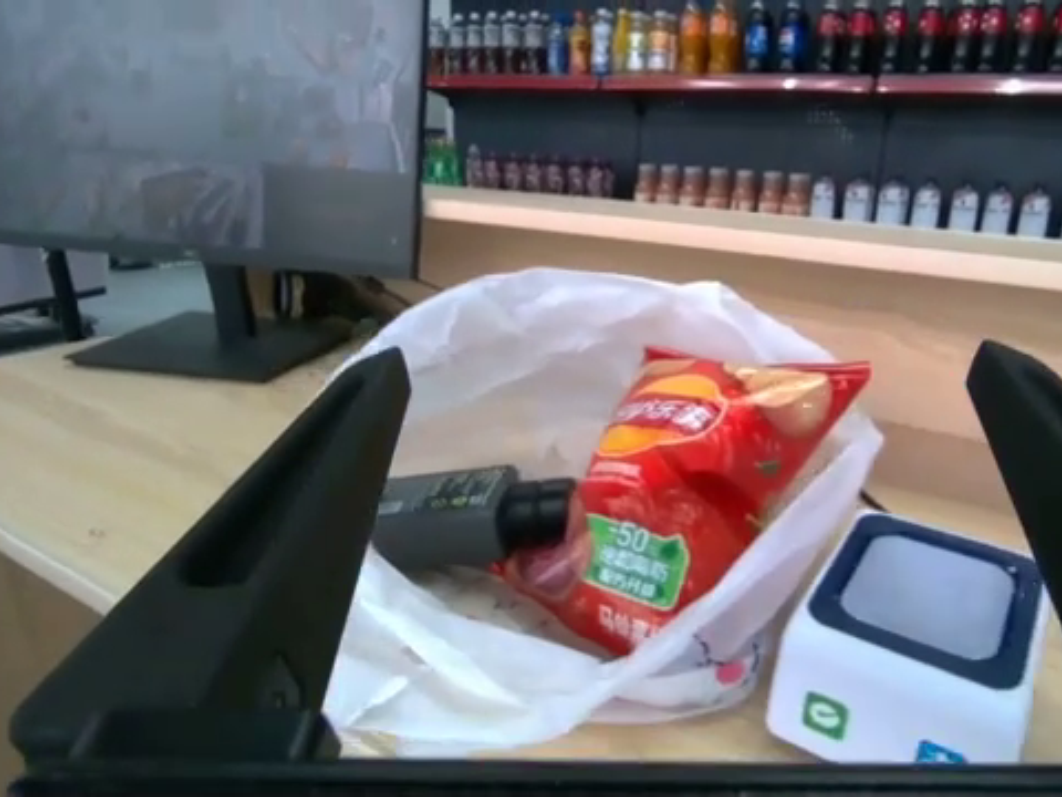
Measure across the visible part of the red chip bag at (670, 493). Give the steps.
Actual size: about 17.3 cm
Edges: (574, 630), (760, 366)
Size in the image = sqrt((760 - 574)^2 + (630 - 366)^2) = 323 px
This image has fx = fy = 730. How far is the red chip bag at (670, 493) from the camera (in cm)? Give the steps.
Distance from the camera = focal length * actual size / size in the image = 730 * 17.3 / 323 = 39.1 cm
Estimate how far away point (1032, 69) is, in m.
1.552
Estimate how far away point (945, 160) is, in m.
1.789
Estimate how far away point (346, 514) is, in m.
0.096
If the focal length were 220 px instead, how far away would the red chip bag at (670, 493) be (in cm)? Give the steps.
Distance from the camera = focal length * actual size / size in the image = 220 * 17.3 / 323 = 11.8 cm
